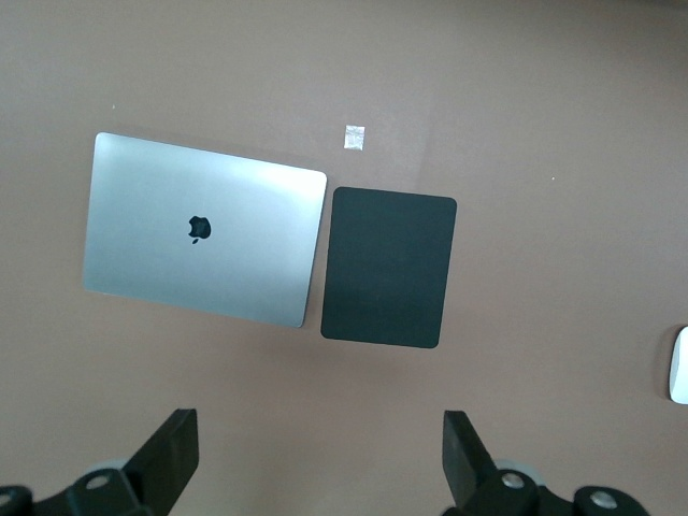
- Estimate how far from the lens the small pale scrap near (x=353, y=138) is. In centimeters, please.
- It's 53.8 centimeters away.
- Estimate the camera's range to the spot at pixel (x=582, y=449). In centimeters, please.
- About 59.6 centimeters from the camera.
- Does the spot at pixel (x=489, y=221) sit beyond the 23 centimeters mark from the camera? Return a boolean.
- True
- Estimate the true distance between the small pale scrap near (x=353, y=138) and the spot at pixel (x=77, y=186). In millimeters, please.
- Around 371 millimeters.
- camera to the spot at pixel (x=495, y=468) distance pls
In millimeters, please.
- 115 millimeters or so.
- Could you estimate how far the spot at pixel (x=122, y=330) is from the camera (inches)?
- The camera is 22.7 inches from the spot at pixel (x=122, y=330).
